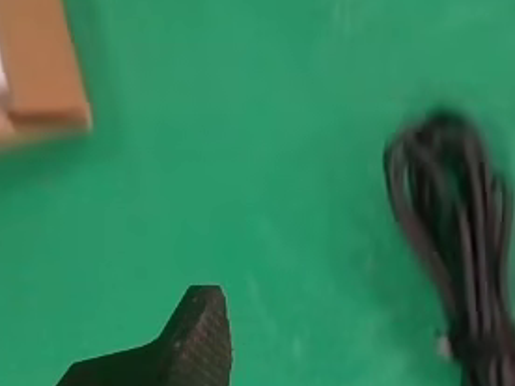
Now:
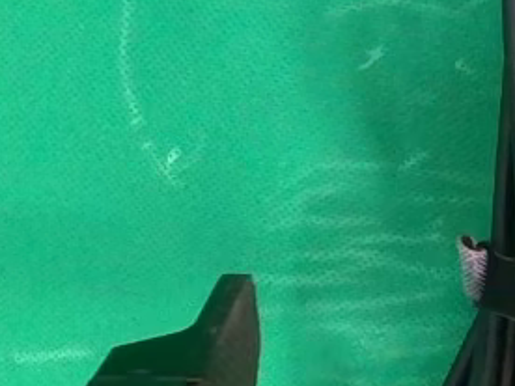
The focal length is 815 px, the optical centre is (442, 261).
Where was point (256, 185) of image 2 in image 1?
out of view
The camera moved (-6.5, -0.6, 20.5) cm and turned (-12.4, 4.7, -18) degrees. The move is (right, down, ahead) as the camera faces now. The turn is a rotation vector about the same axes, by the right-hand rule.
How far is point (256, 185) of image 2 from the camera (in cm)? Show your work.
Match in image 1: out of view, so can't triangulate
Depth by eye ≈ 23.9 cm
